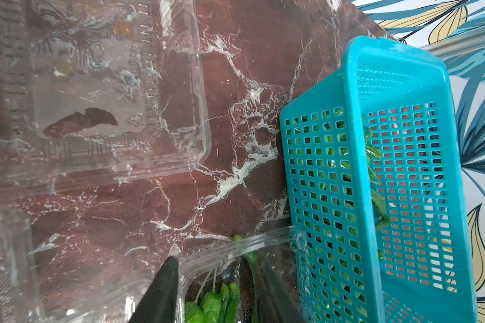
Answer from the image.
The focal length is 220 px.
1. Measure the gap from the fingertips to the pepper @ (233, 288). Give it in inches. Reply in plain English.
The Euclidean distance from the gripper fingertips to the pepper @ (233, 288) is 5.6 in.
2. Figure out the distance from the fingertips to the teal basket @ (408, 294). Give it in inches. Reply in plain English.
The Euclidean distance from the gripper fingertips to the teal basket is 15.7 in.
